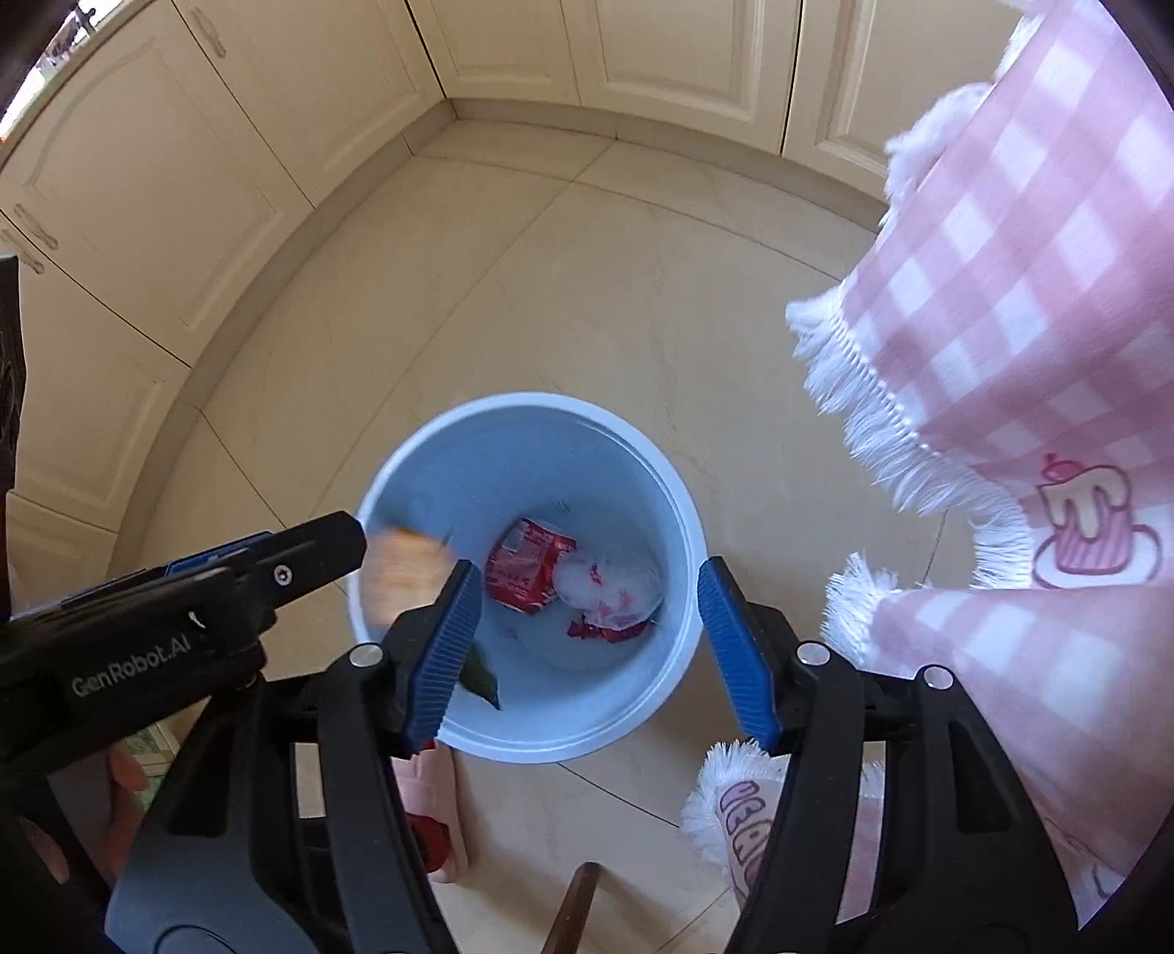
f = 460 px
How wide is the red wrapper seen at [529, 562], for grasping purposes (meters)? ~0.075 meters
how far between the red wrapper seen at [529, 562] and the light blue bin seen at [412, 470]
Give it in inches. ~8.2 inches
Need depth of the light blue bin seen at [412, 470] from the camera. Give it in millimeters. ~314 millimeters
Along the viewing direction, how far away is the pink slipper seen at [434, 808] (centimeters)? ~39.9 centimeters
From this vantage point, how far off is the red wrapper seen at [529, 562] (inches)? ~19.0 inches
